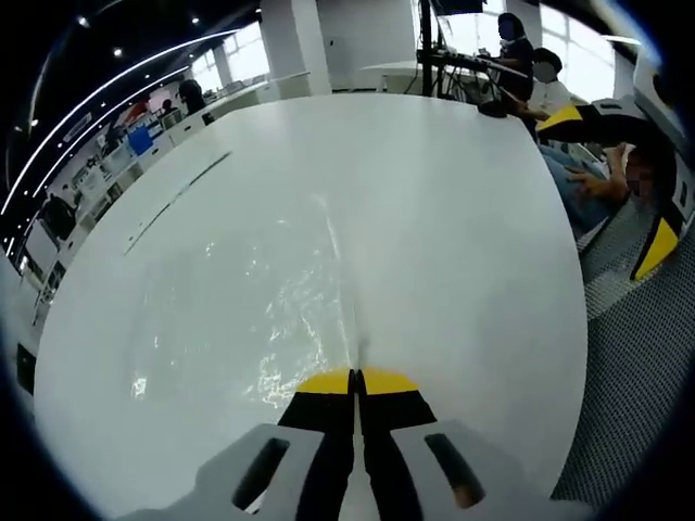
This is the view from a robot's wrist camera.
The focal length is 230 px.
The range from the camera to the spot at pixel <485, 299> is fourteen centimetres.
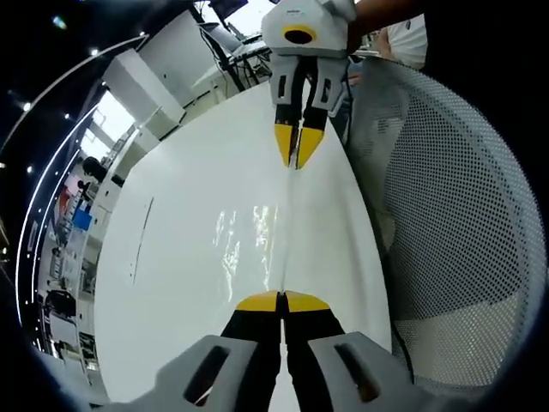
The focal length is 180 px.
The range from the camera to the spot at pixel <129, 186> is seventy-seven centimetres.
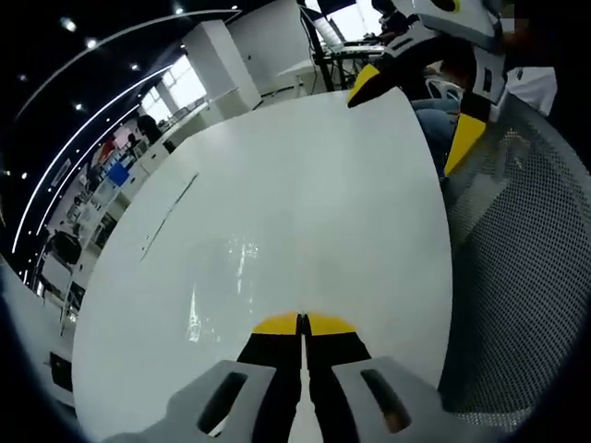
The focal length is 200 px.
The range from the camera to the spot at pixel <327, 213> is twenty-six centimetres.
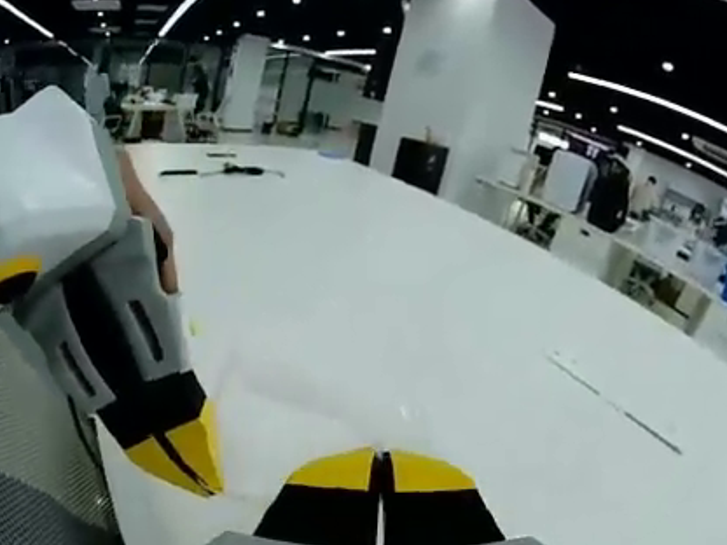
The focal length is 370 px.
The range from the camera to the spot at pixel <638, 128> is four hundred thirty-six centimetres.
